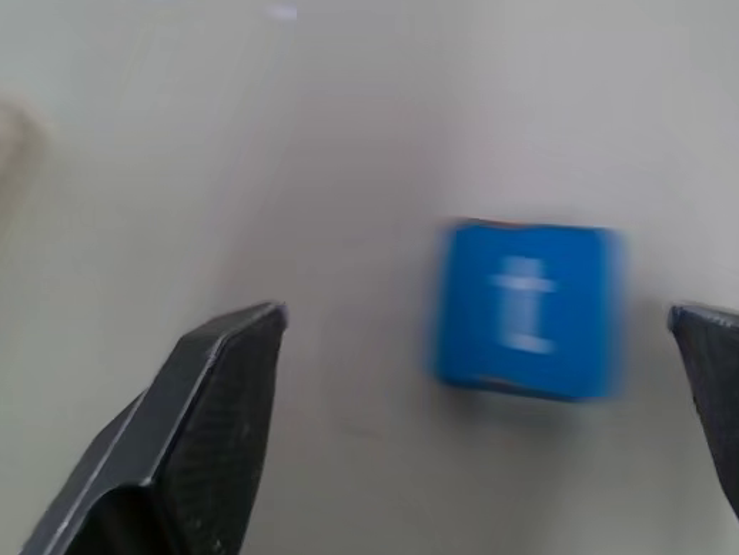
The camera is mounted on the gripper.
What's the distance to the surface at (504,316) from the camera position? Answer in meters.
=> 0.096 m
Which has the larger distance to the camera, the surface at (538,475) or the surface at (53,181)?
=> the surface at (53,181)
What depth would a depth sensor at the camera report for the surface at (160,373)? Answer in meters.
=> 0.070 m
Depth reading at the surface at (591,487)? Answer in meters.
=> 0.091 m
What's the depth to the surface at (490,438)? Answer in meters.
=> 0.097 m
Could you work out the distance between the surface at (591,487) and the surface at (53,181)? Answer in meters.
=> 0.133 m
